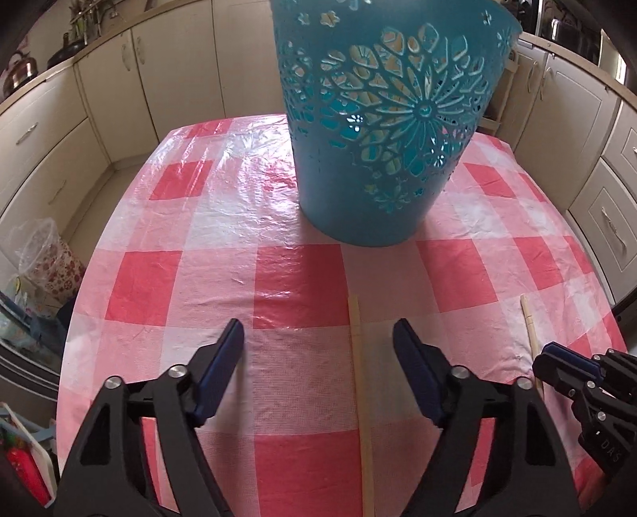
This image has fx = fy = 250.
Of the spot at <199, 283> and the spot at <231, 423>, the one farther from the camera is the spot at <199, 283>.
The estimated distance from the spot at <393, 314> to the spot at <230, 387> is 97 mm.
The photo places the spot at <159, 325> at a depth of 120 mm.
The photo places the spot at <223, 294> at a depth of 136 mm.
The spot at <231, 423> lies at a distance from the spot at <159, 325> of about 71 mm.
